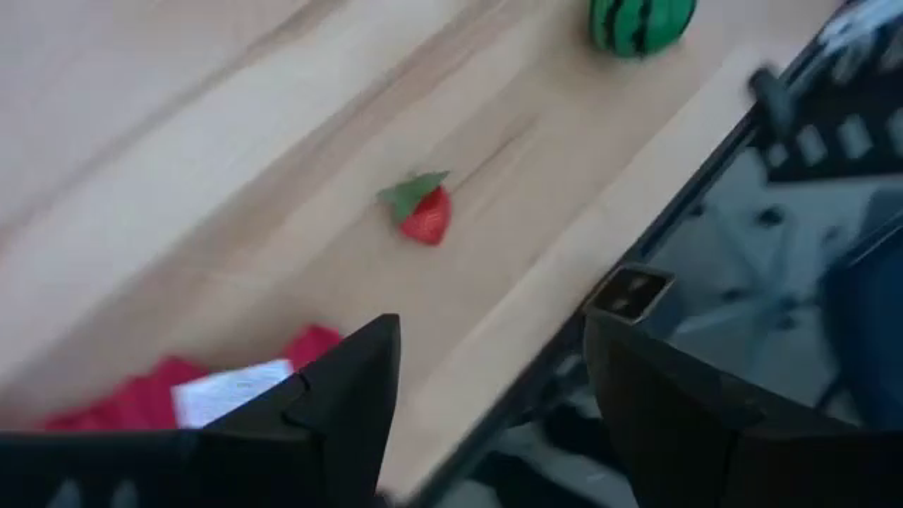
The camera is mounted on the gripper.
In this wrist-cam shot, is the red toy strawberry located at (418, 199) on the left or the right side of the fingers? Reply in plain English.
In this image, the red toy strawberry located at (418, 199) sits on the gripper's left.

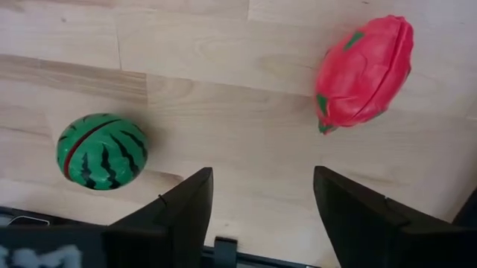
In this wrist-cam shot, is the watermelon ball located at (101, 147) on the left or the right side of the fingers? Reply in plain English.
In this image, the watermelon ball located at (101, 147) sits on the gripper's left.

